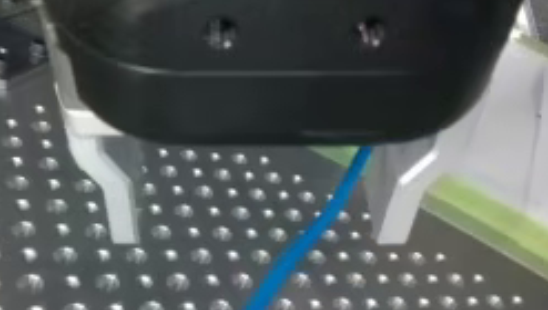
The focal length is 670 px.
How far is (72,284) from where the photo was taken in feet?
0.788

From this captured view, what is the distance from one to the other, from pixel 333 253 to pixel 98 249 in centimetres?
10.9

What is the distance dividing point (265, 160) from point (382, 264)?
0.081 metres

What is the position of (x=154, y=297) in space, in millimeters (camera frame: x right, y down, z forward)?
(-45, 53, 246)

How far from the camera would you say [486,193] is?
41.1cm

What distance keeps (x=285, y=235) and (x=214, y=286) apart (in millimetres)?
54

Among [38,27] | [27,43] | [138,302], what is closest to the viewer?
[138,302]

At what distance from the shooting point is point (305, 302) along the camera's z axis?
10.86 inches

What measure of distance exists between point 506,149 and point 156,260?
11.64 inches

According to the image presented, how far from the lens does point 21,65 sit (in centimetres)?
33.3

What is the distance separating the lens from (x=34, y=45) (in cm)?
34.5

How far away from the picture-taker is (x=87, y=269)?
245mm

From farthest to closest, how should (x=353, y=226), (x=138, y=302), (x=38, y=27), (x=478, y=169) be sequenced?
1. (x=478, y=169)
2. (x=38, y=27)
3. (x=353, y=226)
4. (x=138, y=302)

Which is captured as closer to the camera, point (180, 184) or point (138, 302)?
point (138, 302)

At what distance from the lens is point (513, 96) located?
0.568 meters

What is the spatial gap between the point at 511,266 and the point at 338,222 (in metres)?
0.094

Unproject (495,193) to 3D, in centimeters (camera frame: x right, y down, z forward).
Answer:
(13.0, 2.4, 41.5)

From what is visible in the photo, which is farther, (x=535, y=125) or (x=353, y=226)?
(x=535, y=125)

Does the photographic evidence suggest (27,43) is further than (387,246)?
Yes

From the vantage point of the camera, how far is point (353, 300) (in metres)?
0.288

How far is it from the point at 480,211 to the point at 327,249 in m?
0.119

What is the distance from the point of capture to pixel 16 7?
389 millimetres

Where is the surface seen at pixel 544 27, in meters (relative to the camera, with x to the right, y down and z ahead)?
(0.292, -0.137, 0.782)
